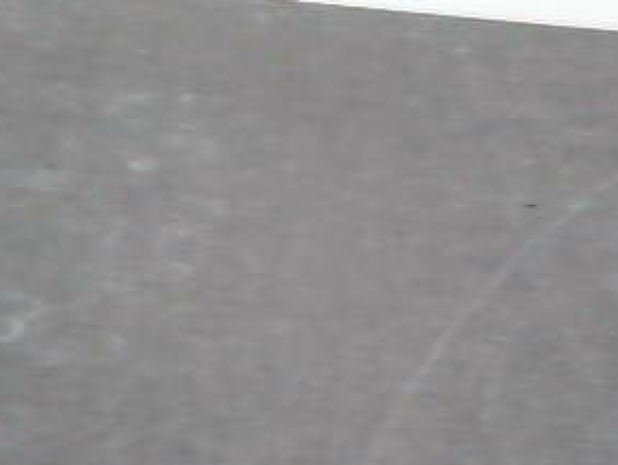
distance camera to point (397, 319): 0.37 m
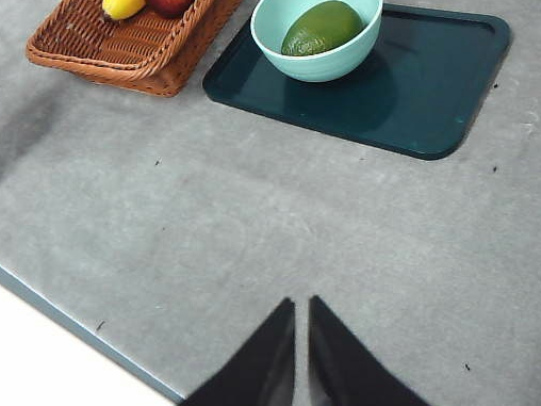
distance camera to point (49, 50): 0.55 m
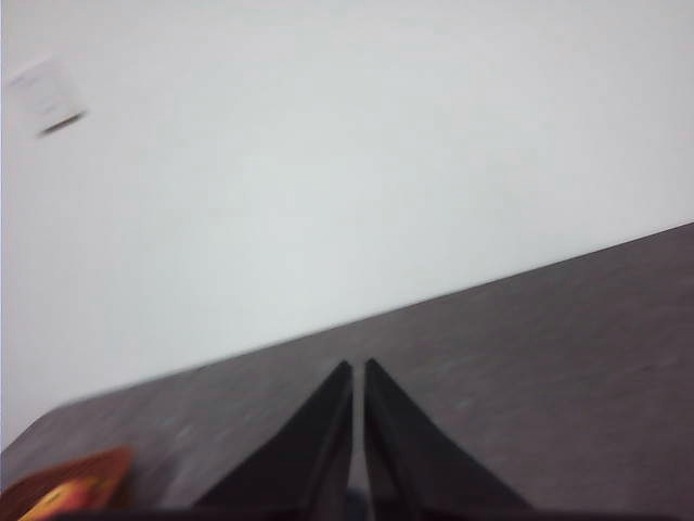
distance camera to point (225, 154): 0.76 m
